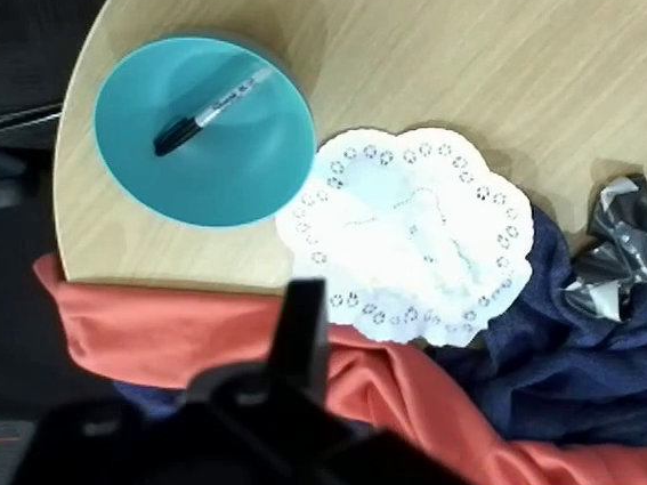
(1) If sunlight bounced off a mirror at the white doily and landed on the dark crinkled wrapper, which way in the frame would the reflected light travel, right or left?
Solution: Right.
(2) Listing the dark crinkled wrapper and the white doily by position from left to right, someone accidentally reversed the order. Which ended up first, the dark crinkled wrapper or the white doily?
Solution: The dark crinkled wrapper.
